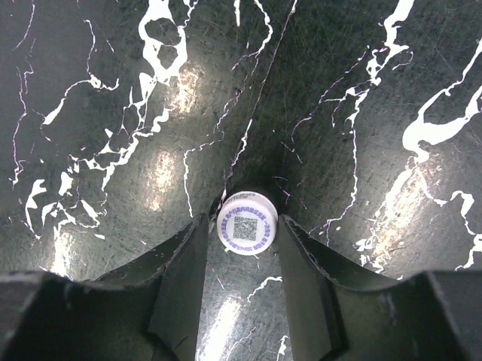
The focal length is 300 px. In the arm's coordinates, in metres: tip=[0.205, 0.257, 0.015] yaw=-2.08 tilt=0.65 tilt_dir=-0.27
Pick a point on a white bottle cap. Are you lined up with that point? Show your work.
White bottle cap: at (248, 216)
Going straight down, the gripper lands at: (240, 222)
Gap right in the image ~ 0.005 m
Gap up in the image ~ 0.005 m
Image right, in the arm's axes = (cos(yaw), sin(yaw)) = (cos(-2.08), sin(-2.08)) = (-0.487, -0.873)
Image up, in the arm's axes = (-sin(yaw), cos(yaw)) = (0.873, -0.487)
Move = gap right * image right + gap up * image up = 0.005 * (-0.487, -0.873) + 0.005 * (0.873, -0.487) = (0.002, -0.007) m
Goal = tip + move = (0.205, 0.257) + (0.002, -0.007) = (0.207, 0.250) m
Length of the move = sqrt(0.002**2 + (-0.007)**2) = 0.007 m
Lined up (within 0.02 m)? 0.007 < 0.02, so yes
